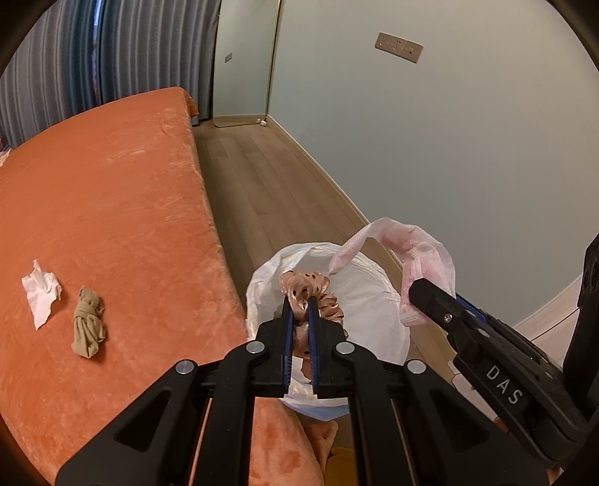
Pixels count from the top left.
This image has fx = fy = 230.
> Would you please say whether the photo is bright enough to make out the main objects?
Yes, it's bright enough.
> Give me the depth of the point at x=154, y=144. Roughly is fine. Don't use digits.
five hundred fifty-three millimetres
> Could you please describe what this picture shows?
A black gripper holds a dotted scrunchie over a bin with a white liner, beside a bed with an orange cover on which a crumpled white tissue and a bundled olive-beige cloth are lying.
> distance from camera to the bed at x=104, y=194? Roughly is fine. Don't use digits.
four hundred one millimetres
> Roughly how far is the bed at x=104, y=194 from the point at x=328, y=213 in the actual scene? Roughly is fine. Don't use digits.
one thousand sixty-three millimetres
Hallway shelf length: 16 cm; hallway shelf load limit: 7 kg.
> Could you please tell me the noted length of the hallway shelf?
16 cm
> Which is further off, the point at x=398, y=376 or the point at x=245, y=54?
the point at x=245, y=54
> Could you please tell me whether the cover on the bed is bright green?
No, it's orange.
